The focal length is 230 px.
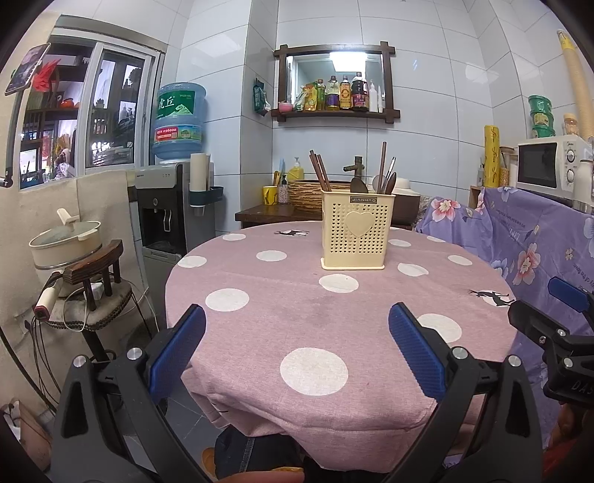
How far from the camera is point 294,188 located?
3.308 ft

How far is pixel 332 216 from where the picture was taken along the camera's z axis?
418 millimetres

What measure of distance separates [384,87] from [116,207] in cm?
158.5

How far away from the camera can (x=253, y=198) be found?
47.92 inches

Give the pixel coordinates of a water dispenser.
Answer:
(175,208)

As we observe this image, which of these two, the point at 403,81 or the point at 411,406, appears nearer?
the point at 411,406

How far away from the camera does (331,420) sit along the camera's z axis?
150mm

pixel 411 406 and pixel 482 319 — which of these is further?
pixel 482 319

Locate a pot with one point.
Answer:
(74, 253)

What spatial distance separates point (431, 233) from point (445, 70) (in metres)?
1.133

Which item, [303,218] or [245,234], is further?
[303,218]

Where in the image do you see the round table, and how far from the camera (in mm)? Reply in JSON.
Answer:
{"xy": [260, 316], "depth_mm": 300}

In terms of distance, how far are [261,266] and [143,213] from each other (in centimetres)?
86.3

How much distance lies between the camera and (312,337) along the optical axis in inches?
10.19

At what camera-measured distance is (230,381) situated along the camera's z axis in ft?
0.612

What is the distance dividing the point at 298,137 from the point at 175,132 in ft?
2.450

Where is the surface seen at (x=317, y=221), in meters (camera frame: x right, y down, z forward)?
(0.079, -0.076, 0.891)

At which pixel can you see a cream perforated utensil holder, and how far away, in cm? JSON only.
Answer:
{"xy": [355, 229], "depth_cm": 42.4}

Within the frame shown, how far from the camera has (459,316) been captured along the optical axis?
271 mm

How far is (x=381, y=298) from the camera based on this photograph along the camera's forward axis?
343 millimetres

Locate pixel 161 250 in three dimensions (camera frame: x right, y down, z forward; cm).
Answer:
(-65.6, 4.6, 96.7)
